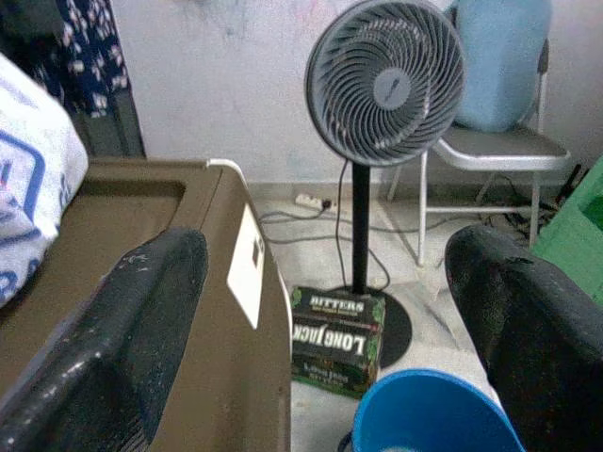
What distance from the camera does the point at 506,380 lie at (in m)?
0.075

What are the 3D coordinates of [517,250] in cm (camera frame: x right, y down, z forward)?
(4.5, 0.5, 8.0)

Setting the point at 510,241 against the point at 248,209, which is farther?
the point at 248,209

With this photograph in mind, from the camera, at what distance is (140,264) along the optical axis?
7.2cm

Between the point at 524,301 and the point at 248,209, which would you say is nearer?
the point at 524,301

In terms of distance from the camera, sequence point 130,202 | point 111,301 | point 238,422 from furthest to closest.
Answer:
point 130,202
point 238,422
point 111,301

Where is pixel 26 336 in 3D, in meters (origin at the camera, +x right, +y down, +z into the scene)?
(-0.149, 0.060, 0.204)

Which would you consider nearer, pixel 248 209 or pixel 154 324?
pixel 154 324

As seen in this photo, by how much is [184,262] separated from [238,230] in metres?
0.213

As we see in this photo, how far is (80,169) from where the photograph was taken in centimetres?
28.9

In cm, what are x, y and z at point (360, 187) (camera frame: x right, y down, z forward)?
(11.9, -7.9, 81.3)

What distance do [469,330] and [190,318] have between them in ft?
0.215

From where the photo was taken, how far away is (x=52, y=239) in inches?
9.05

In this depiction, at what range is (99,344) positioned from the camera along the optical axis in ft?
0.183

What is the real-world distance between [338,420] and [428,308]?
1.398 feet

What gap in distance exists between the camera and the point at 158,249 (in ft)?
0.259

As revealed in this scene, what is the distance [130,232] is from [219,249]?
2.73 inches

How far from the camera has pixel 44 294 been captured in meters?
0.228

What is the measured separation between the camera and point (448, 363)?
977 mm

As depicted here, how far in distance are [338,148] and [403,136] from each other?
11.4 centimetres

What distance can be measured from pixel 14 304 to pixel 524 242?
4.893 ft

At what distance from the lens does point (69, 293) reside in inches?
9.00

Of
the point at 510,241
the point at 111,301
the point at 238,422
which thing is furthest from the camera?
the point at 238,422
